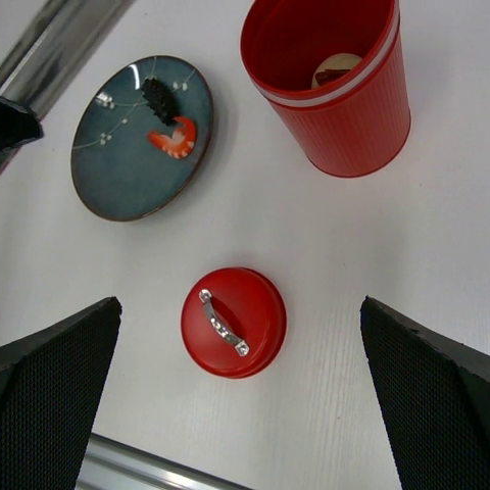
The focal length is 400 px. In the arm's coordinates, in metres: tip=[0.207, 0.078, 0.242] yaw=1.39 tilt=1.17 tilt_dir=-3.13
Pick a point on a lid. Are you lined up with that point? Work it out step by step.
Lid: pixel (232, 322)
Going straight down, the gripper lands at: (348, 330)
Error right in the image ~ -0.104 m
Error up in the image ~ 0.008 m
Image right, in the arm's axes = (cos(yaw), sin(yaw)) = (cos(1.39), sin(1.39)) = (0.180, 0.984)
Image up, in the arm's axes = (-sin(yaw), cos(yaw)) = (-0.984, 0.180)
Move = error right * image right + error up * image up = -0.104 * (0.180, 0.984) + 0.008 * (-0.984, 0.180) = (-0.027, -0.101) m
Goal = tip + move = (0.207, 0.078) + (-0.027, -0.101) = (0.180, -0.023) m
Distance to move = sqrt((-0.027)**2 + (-0.101)**2) = 0.105 m
Lined up (within 0.02 m)? 0.105 >= 0.02, so no
